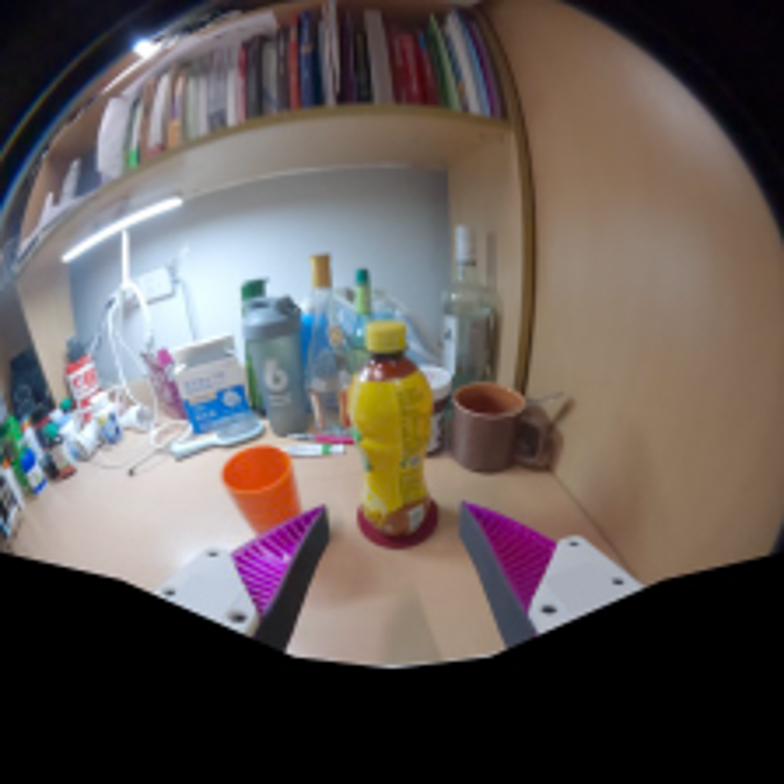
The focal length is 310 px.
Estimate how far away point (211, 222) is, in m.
0.533
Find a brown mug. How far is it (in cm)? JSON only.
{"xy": [491, 428], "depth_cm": 35.5}
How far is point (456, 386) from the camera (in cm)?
46.2
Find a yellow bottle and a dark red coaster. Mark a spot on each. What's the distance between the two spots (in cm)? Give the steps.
Yellow bottle: at (397, 435), depth: about 22.6 cm
Dark red coaster: at (397, 540), depth: about 28.9 cm
Difference across the image: about 12.2 cm
Depth difference = 28.9 - 22.6 = 6.3 cm
Straight-line distance = sqrt(difference across the image^2 + depth difference^2) = sqrt(12.2^2 + 6.3^2) = 13.7 cm
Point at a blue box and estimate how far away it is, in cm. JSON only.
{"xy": [215, 386], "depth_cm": 48.0}
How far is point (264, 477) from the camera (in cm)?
31.6
